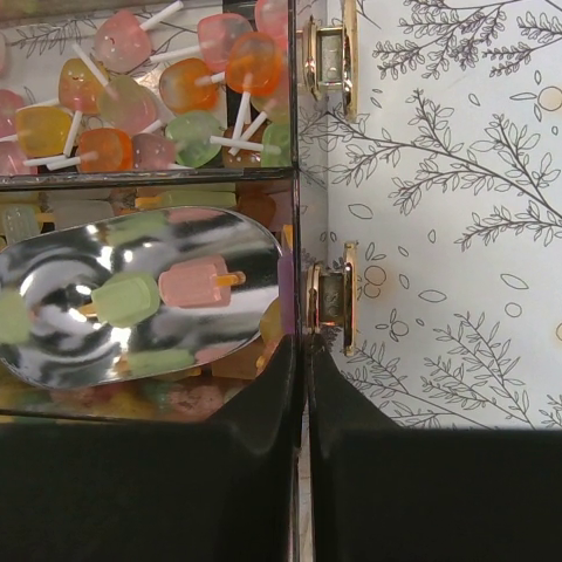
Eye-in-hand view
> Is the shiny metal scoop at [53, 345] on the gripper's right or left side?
left
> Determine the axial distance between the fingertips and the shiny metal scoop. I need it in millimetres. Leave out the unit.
12
